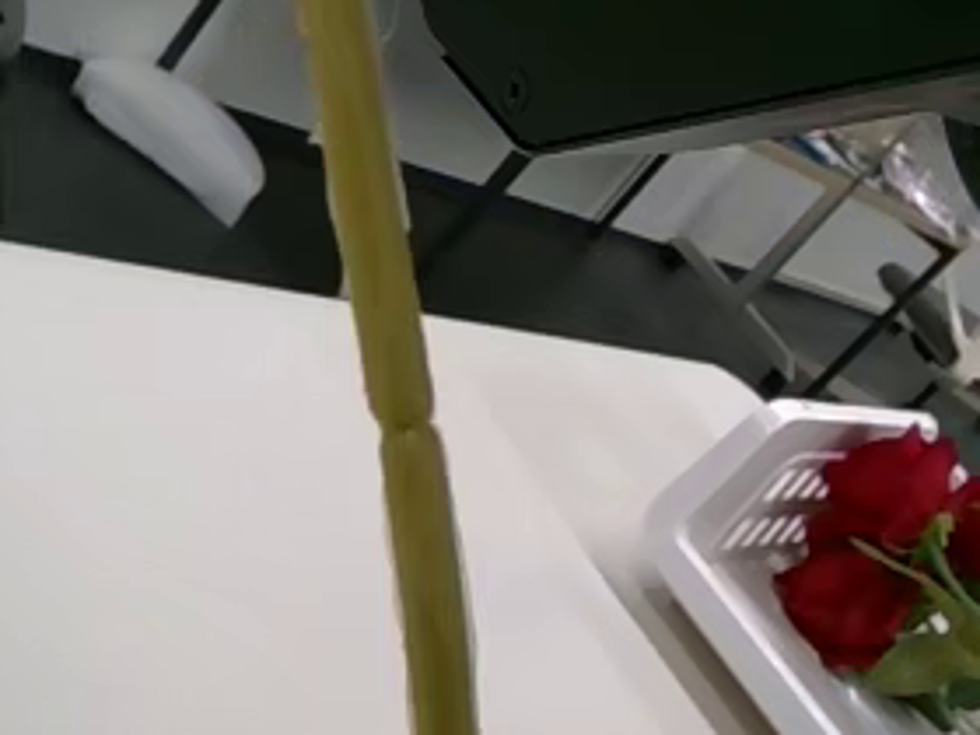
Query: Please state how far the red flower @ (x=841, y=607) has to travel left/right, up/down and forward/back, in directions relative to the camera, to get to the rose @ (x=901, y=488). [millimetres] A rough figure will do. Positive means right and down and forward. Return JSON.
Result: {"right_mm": 33, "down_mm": -66, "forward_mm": 0}
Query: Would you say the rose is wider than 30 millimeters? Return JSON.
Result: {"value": true}
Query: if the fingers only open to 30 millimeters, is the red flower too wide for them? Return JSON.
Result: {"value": true}
